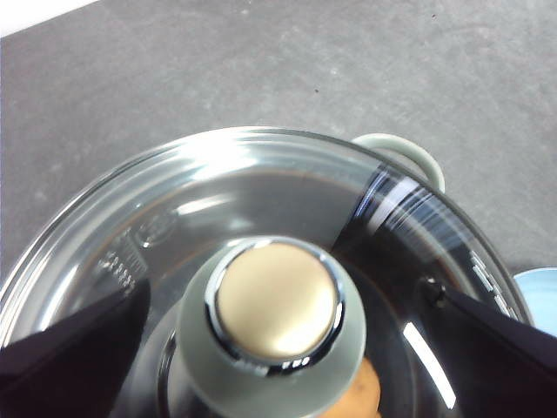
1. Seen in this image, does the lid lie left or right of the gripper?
left
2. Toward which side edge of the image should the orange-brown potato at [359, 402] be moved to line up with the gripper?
left
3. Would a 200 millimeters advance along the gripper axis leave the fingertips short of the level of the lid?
no
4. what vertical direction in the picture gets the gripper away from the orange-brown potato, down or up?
up
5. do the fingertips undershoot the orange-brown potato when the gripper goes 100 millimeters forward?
no
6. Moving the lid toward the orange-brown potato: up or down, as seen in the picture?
down
